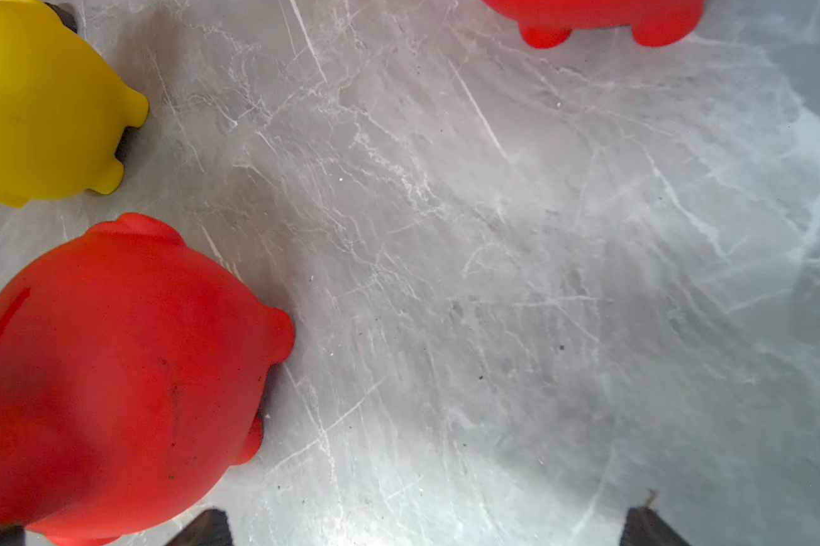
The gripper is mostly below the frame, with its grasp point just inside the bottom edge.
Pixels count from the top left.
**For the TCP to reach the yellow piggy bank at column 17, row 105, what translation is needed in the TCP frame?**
Left 242 mm, then up 68 mm, then forward 203 mm.

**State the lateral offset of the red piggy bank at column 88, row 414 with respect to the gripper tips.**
Left 114 mm.

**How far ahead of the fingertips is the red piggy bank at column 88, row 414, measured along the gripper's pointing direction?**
47 mm.

